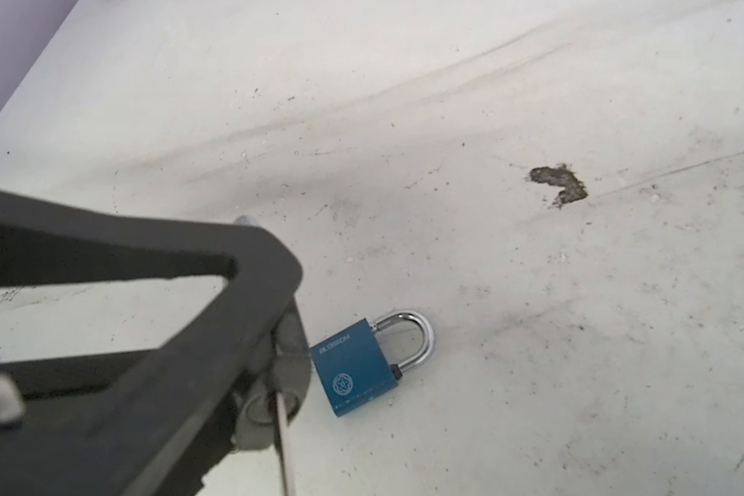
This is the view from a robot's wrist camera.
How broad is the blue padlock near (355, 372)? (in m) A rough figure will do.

0.04 metres

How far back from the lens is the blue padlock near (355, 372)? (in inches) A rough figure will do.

10 inches

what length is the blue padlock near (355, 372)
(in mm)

63 millimetres

